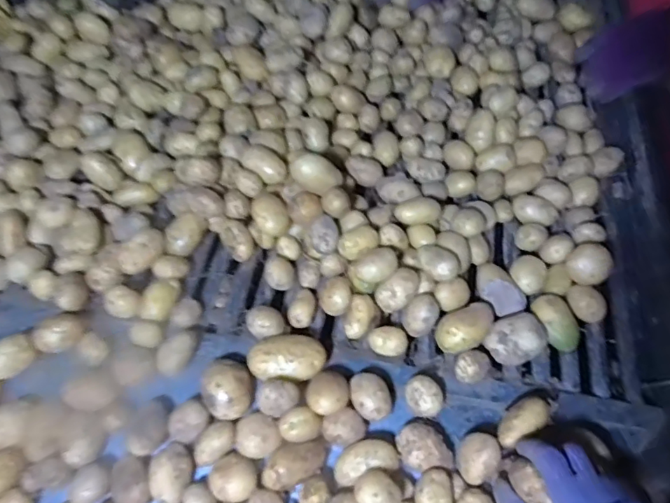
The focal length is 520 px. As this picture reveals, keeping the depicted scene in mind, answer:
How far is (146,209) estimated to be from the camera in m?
0.643

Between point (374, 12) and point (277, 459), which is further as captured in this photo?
point (374, 12)

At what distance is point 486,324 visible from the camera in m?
0.530

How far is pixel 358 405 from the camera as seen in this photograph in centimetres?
48.9

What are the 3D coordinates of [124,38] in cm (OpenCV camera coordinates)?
(-30.9, -31.4, 77.5)

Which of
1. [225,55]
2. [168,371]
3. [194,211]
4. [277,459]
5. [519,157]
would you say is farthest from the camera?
[225,55]

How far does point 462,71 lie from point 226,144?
35.5 cm

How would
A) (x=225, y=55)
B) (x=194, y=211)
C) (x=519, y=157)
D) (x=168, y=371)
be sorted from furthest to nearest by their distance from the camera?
(x=225, y=55) → (x=519, y=157) → (x=194, y=211) → (x=168, y=371)

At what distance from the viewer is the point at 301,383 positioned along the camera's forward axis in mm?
508

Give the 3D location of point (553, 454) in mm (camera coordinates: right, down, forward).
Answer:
(178, 165, 412)

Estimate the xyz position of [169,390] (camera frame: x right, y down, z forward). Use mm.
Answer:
(-165, 139, 525)

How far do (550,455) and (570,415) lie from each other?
121 mm

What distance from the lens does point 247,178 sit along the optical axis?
61.9 centimetres

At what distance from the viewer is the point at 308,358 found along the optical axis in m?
0.504

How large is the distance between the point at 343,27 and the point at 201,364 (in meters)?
0.523

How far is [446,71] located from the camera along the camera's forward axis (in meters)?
0.724

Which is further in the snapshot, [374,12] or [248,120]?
[374,12]

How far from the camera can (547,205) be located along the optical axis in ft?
1.989

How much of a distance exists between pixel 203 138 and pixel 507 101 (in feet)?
1.299

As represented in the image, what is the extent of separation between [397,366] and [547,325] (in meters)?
0.165

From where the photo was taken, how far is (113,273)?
57.3cm

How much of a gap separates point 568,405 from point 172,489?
0.390 m

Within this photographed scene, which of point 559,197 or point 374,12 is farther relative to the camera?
point 374,12
